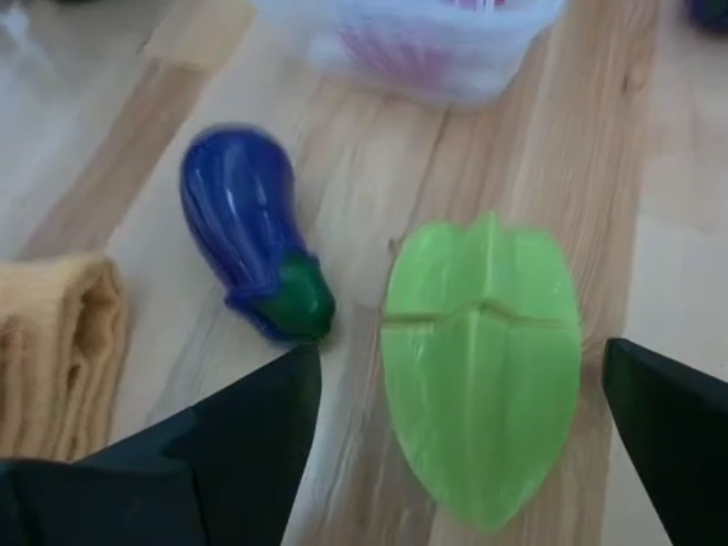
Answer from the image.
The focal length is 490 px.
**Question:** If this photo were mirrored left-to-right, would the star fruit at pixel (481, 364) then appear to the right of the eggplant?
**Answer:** no

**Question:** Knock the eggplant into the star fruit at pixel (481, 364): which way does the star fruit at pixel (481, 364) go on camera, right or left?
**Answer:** right

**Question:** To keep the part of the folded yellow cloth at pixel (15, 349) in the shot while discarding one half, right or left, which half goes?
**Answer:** right

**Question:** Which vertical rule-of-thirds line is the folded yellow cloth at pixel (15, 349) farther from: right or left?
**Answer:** right

